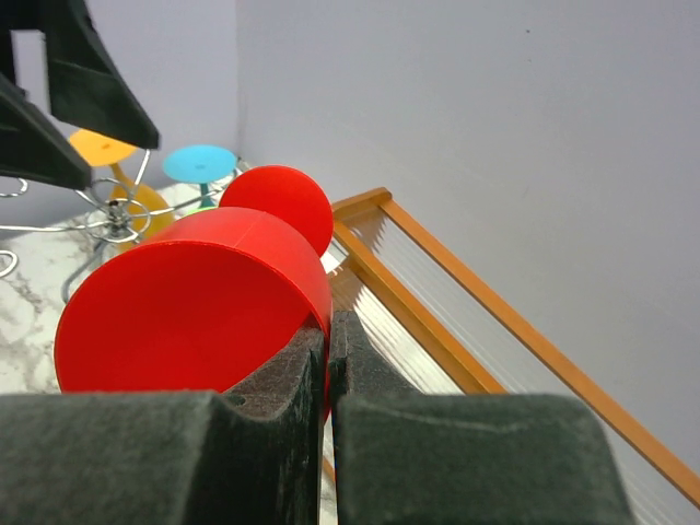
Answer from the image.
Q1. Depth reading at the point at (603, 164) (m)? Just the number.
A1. 0.491

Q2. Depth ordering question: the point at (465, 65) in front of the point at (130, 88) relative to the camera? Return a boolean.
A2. True

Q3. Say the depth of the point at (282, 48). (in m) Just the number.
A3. 0.791

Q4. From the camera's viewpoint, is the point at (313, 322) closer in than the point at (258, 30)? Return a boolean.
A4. True

